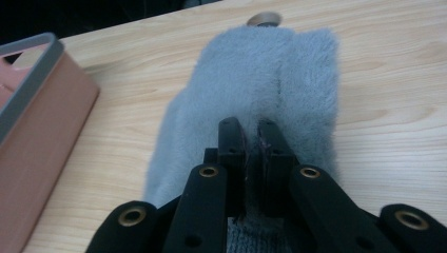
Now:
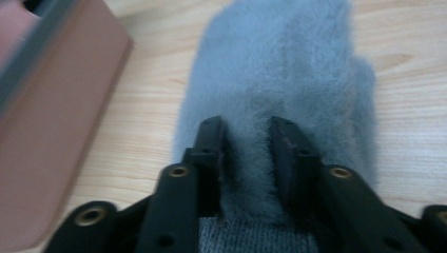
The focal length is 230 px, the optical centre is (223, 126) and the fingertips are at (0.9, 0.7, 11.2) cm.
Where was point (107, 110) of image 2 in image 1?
[73, 151]
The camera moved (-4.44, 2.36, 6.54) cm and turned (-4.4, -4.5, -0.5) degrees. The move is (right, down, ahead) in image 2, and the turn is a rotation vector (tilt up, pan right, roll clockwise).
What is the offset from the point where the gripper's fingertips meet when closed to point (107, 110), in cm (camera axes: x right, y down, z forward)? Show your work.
Same point in image 1: (73, 151)
Lens distortion: small
Without the rotation = (73, 151) rotated by (4.4, 4.5, 0.5) degrees = (98, 131)
Parallax in y = 131 - 110 = 21 px
Pixels from centre = 131 - 126 = 5 px
Depth = (focal length * move down - pixels from centre * move ahead) / parallax = (230 * 2.36 - 5 * 6.54) / 21 = (542.8 - 32.7) / 21 = 510.1 / 21 = 24.3 cm
Right of the camera = (x - centre x) * depth / focal length = (107 - 223) * 24.3 / 230 = -12.3 cm
Down from the camera = (y - centre y) * depth / focal length = (110 - 126) * 24.3 / 230 = -1.7 cm
From the fingertips = (right, down, depth) - fingertips = (-12.3, -1.7, 24.3) - (0.9, 0.7, 11.2) = (-13.2, -2.4, 13.1) cm
If I closed now, would that point be between the fingertips? no
